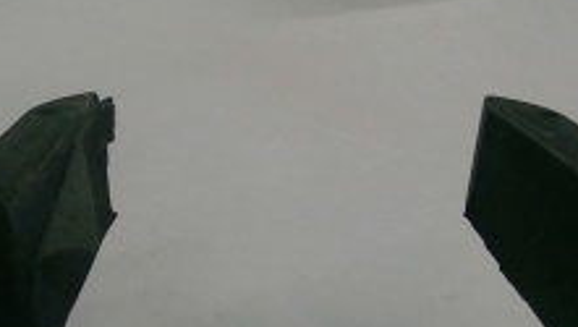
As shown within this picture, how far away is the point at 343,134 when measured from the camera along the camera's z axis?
0.722ft

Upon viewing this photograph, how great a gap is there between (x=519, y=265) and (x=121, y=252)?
110mm

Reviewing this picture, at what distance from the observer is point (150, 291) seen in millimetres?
155

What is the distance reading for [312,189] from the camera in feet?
0.640

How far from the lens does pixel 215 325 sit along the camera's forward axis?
151mm

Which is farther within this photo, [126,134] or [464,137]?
[464,137]

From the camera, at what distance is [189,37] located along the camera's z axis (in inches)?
9.99

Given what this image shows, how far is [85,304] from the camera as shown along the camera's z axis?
0.488ft

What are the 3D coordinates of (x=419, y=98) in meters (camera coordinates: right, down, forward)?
(0.056, -0.028, 0.246)

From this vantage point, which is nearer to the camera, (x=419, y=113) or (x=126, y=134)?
(x=126, y=134)

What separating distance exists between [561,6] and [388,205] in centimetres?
21.8

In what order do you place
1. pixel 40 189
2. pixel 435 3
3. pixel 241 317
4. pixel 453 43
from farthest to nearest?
pixel 435 3, pixel 453 43, pixel 241 317, pixel 40 189

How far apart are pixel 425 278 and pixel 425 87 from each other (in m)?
0.105

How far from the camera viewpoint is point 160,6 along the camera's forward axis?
0.271 m

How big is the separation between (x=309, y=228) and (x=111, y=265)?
0.203 ft

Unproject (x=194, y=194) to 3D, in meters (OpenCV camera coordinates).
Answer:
(-0.031, 0.010, 0.184)

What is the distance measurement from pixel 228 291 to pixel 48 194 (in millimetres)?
84

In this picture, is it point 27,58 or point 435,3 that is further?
point 435,3

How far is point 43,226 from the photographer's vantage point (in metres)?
0.082

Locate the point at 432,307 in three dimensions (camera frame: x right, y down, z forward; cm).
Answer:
(4.2, 4.2, 16.7)

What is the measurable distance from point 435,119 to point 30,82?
16.1 centimetres

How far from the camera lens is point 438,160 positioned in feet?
0.710

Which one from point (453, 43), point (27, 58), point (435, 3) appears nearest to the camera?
point (27, 58)
